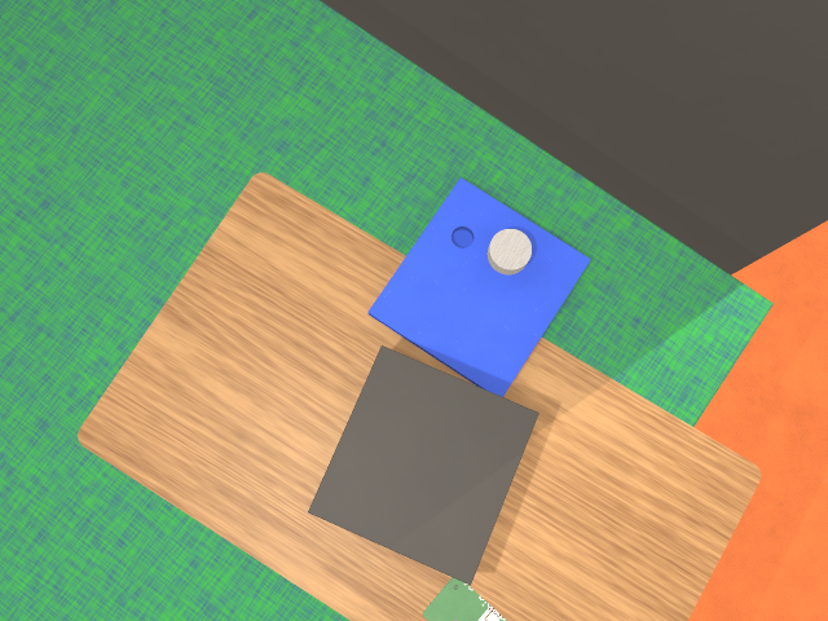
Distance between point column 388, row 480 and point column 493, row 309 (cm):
22.6
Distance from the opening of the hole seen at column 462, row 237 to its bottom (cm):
1.3
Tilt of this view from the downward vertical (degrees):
11
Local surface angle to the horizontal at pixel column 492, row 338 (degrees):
0
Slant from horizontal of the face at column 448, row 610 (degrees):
0
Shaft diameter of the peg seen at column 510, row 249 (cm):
4.6
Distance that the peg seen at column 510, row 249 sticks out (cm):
2.3
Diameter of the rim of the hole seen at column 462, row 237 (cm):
2.5
